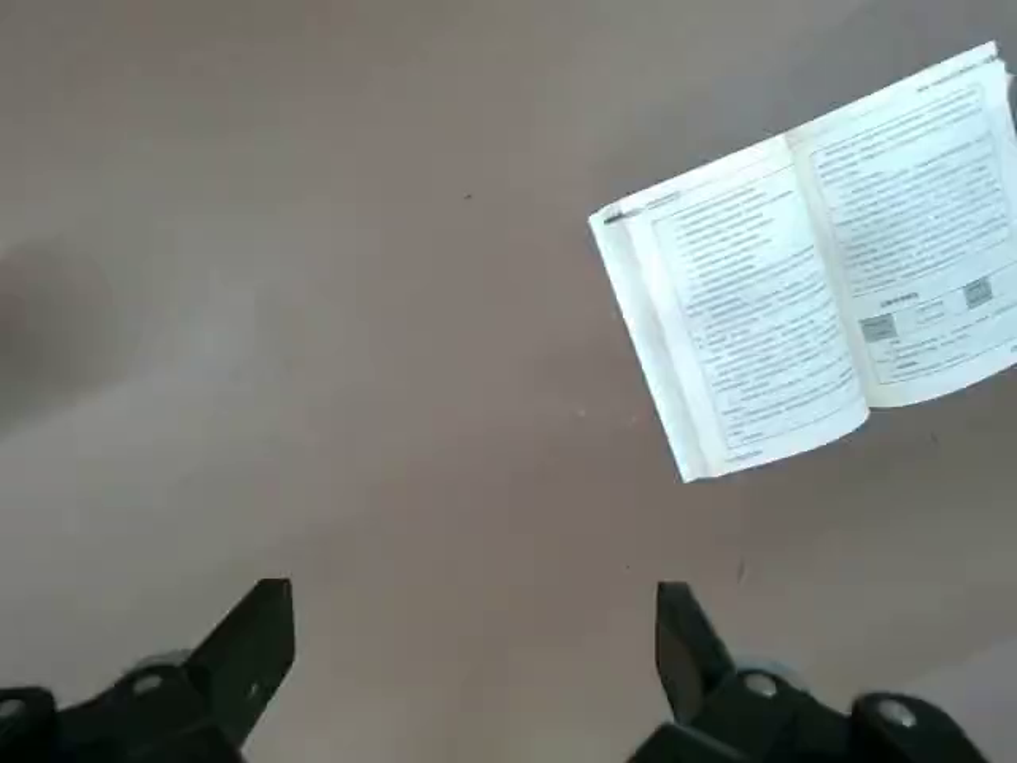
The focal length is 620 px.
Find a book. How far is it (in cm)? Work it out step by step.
Pixel: (817, 278)
Edge pixels: (786, 132), (898, 406)
Size in the image = sqrt((898 - 786)^2 + (406 - 132)^2) = 296 px
Physical size ≈ 23.9 cm
Depth = focal length * physical size / size in the image = 620 * 23.9 / 296 = 50.1 cm
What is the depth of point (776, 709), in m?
0.090
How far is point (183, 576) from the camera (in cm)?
51.5
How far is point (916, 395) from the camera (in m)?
0.497
